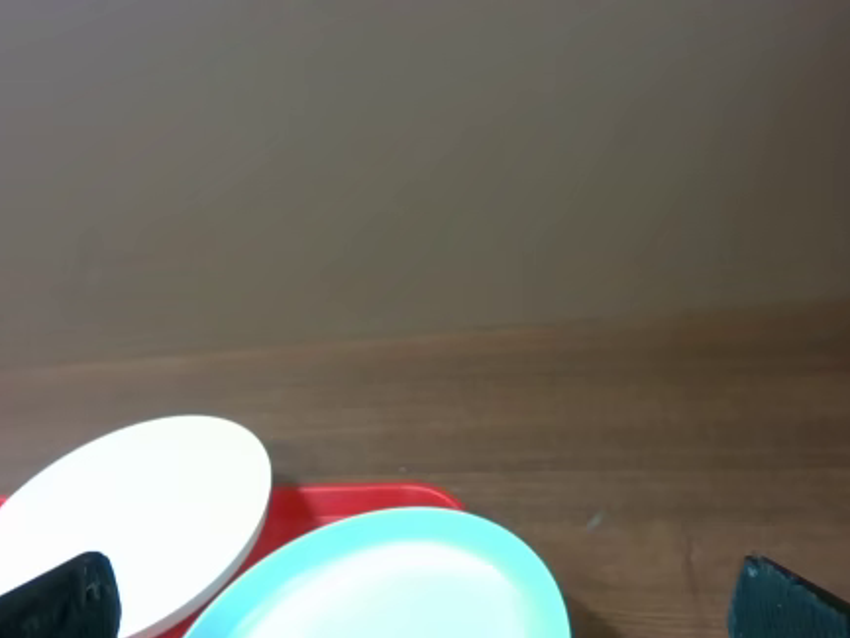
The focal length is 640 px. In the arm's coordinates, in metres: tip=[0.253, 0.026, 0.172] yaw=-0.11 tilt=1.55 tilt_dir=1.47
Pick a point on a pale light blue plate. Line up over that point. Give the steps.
Pale light blue plate: at (401, 609)
Spot straight below the gripper: below the image
Gap right in the image ≈ -0.039 m
Gap up in the image ≈ 0.160 m
Image right, in the arm's axes = (cos(yaw), sin(yaw)) = (cos(-0.11), sin(-0.11)) = (0.994, -0.110)
Image up, in the arm's axes = (-sin(yaw), cos(yaw)) = (0.110, 0.994)
Move = gap right × image right + gap up × image up = -0.039 × (0.994, -0.110) + 0.160 × (0.110, 0.994) = (-0.021, 0.163) m
New position = tip + move = (0.253, 0.026) + (-0.021, 0.163) = (0.232, 0.189) m
Distance to move = √((-0.021)² + 0.163²) = 0.164 m
Lined up before moving (within 0.02 m)? 0.164 ≥ 0.02, so no
